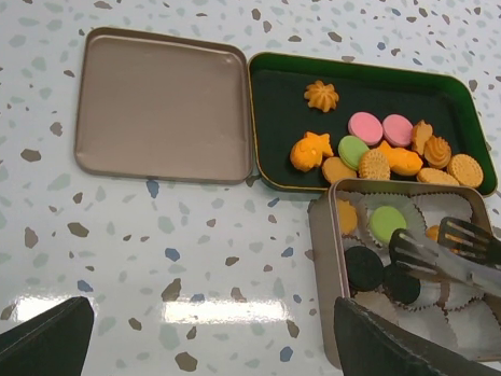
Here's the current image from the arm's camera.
If the cookies near column 365, row 127 is pushed straight away from the tan lid near column 163, row 102, which way does the cookies near column 365, row 127 slide in the image, right or left?
Right.
Is it true that the cookies near column 365, row 127 is anywhere but the right half of the image?
No.
